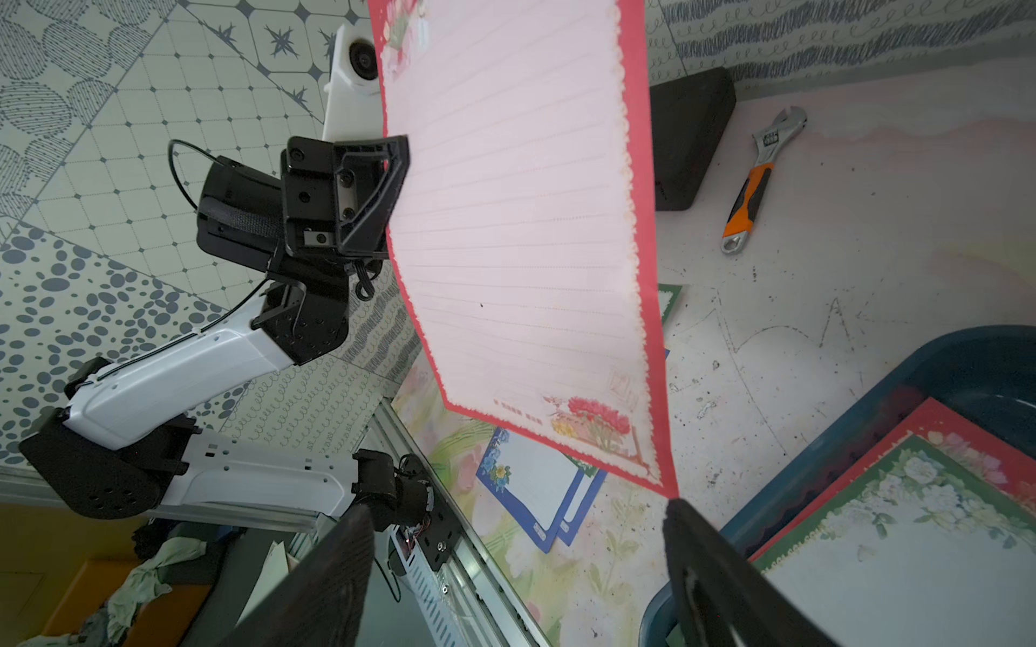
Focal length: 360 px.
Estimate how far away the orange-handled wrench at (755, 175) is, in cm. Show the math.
Actual size: about 18.3 cm
Opposite edges: (721, 244), (788, 111)
Size in pixels = sqrt((788 - 721)^2 + (244 - 111)^2) = 149 px
Distance from the camera = focal length * actual size / size in pixels = 360 * 18.3 / 149 = 44.2 cm
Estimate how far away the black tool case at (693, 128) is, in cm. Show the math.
Actual size: about 16.1 cm
Opposite edges: (691, 75), (697, 190)
Size in pixels = sqrt((697 - 691)^2 + (190 - 75)^2) = 115 px
Distance from the camera = focal length * actual size / size in pixels = 360 * 16.1 / 115 = 50.4 cm
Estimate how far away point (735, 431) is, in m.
0.37
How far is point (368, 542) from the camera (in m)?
0.09
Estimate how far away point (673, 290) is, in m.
0.47
